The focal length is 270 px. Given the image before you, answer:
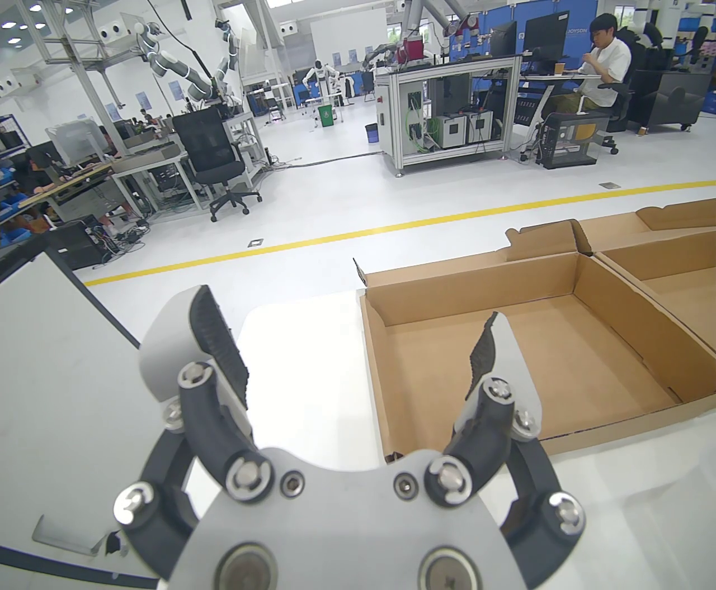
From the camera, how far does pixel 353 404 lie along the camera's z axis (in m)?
0.334

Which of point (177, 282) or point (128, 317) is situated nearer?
point (128, 317)

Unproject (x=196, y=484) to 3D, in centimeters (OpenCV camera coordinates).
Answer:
(-16.1, 19.6, 27.0)

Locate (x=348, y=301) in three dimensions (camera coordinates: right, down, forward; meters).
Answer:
(0.000, 0.006, 0.480)

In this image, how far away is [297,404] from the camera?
0.345m

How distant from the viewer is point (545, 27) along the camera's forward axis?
2080 millimetres

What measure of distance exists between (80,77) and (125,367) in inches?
181.04

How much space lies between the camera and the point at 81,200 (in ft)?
9.343

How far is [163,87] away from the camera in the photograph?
3423mm

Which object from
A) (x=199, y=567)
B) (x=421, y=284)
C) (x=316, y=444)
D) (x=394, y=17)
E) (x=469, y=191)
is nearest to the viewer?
(x=199, y=567)

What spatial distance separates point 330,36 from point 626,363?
276.85 inches

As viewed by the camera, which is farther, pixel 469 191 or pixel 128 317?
pixel 469 191

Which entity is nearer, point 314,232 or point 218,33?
point 314,232

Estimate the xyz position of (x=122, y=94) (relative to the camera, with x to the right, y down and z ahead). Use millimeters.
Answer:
(-3205, -2898, 3472)

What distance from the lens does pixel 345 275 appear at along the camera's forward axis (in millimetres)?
1736

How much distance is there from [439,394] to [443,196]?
2390 millimetres

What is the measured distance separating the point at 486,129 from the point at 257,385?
3.420 m

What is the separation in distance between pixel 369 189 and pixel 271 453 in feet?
9.627

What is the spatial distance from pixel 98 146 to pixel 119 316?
9.125 ft

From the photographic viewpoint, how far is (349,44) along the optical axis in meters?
4.991

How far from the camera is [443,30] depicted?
9.250ft

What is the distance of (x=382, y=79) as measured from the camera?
101.81 inches

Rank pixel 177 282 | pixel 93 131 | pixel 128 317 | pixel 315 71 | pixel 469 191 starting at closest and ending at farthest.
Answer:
pixel 128 317 → pixel 177 282 → pixel 469 191 → pixel 93 131 → pixel 315 71
